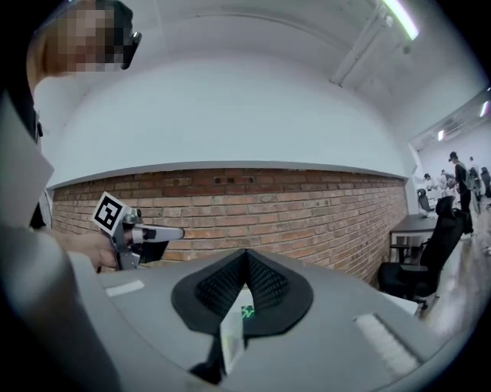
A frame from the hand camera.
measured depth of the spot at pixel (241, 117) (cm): 59.8
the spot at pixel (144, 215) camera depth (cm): 55.7
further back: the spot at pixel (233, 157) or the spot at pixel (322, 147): spot at pixel (322, 147)
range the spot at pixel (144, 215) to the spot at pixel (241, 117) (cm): 81.2
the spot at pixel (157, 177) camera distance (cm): 60.8
